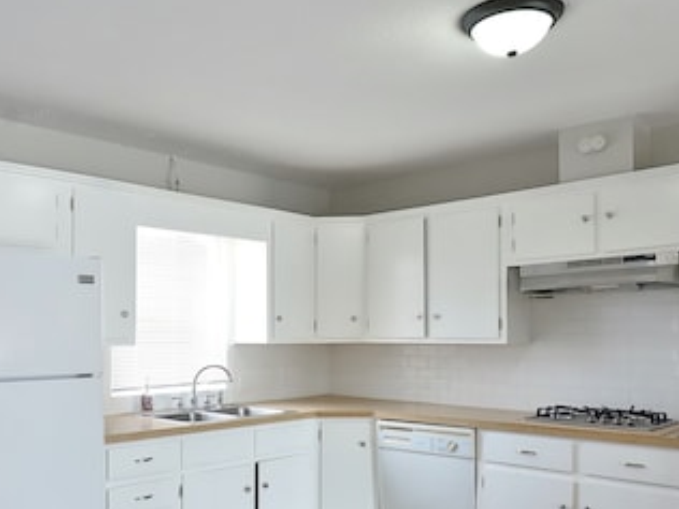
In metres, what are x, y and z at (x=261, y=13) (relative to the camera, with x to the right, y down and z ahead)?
(-0.28, -0.83, 2.56)

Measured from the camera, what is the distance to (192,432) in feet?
11.6

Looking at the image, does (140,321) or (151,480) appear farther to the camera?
(140,321)

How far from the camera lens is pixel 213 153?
4.40m

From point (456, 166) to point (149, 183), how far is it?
2.02m

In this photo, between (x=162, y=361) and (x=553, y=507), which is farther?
(x=162, y=361)

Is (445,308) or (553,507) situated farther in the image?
(445,308)

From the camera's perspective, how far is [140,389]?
4127 mm

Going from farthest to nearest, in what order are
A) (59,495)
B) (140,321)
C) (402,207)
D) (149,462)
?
(402,207), (140,321), (149,462), (59,495)

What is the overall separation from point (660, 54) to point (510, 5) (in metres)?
0.91

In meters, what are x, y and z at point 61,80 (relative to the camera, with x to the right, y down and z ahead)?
(-1.22, -0.76, 3.07)

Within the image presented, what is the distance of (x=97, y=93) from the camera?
10.6ft

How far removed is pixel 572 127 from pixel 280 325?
1994 millimetres

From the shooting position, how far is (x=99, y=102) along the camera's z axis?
3360mm

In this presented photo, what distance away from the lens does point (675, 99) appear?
3.70 meters

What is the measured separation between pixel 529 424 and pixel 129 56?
259 cm

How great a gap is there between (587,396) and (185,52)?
2.89 m

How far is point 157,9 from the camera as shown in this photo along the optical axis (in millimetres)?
2483

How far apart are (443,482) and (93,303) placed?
2.19 m

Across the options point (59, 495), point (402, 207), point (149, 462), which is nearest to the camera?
point (59, 495)

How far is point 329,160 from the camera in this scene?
468 centimetres

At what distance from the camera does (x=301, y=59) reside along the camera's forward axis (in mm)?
2989

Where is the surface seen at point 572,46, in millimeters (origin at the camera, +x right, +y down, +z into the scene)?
(878, -790, 3010)
